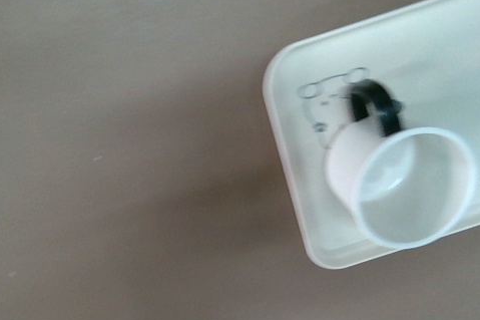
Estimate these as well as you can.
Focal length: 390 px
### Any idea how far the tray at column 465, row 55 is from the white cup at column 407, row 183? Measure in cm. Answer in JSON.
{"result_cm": 11.8}

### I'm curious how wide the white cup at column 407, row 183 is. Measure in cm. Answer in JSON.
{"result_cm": 11.9}

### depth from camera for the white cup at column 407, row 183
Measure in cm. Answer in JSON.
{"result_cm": 37.0}

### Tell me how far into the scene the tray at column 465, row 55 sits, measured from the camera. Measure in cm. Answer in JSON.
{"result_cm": 33.3}

